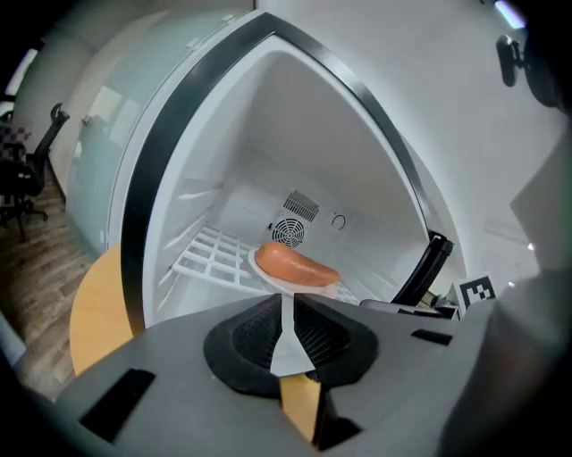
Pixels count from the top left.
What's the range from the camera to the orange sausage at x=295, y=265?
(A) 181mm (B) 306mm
A
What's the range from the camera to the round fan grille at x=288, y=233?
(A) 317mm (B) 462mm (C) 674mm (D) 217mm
A
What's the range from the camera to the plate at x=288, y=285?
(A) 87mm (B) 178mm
B
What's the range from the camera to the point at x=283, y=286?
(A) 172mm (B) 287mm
A
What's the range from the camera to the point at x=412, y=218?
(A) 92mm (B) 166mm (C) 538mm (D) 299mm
B
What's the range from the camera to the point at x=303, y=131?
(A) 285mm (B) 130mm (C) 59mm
B
